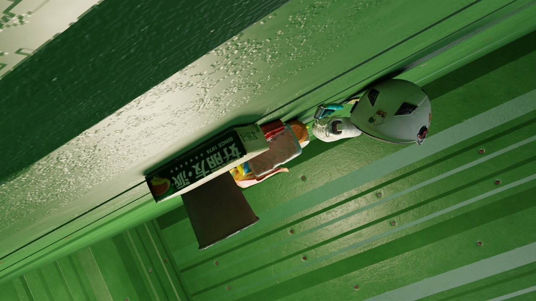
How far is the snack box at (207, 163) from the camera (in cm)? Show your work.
Edge pixels: (149, 191), (262, 131)
Actual size across the view ≈ 26.0 cm
Size in pixels = √((262 - 149)² + (191 - 131)²) = 128 px
Focal length ≈ 380 px
Distance from the camera = focal length × actual size / size in pixels = 380 × 26.0 / 128 = 77.2 cm
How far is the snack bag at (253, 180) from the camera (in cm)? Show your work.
Edge pixels: (230, 172), (289, 171)
Actual size across the view ≈ 20.0 cm
Size in pixels = √((289 - 230)² + (172 - 171)²) = 59 px
Distance from the camera = focal length × actual size / size in pixels = 380 × 20.0 / 59 = 128.8 cm
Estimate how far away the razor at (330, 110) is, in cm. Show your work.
Edge pixels: (313, 117), (341, 104)
Actual size across the view ≈ 8.5 cm
Size in pixels = √((341 - 313)² + (117 - 104)²) = 31 px
Distance from the camera = focal length × actual size / size in pixels = 380 × 8.5 / 31 = 104.2 cm
